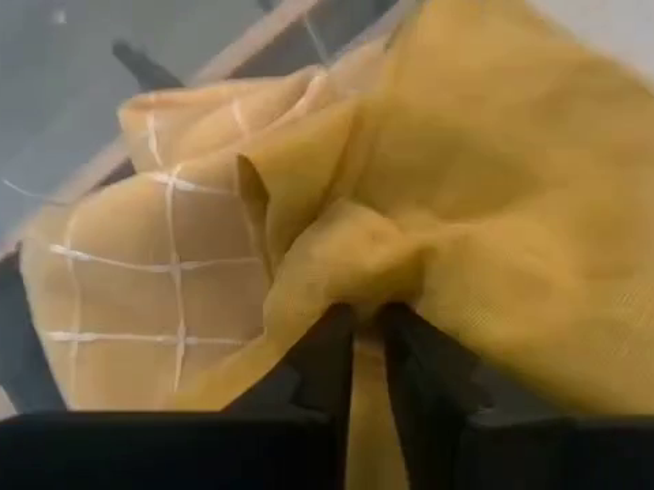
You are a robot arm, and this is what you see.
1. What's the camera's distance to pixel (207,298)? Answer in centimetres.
13.7 centimetres
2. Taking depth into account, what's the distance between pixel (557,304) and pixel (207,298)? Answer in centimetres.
9.7 centimetres
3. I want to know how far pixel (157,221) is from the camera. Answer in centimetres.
12.9 centimetres
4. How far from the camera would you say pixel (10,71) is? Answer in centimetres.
29.9 centimetres
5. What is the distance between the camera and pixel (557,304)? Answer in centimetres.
9.1 centimetres
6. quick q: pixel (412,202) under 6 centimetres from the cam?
no
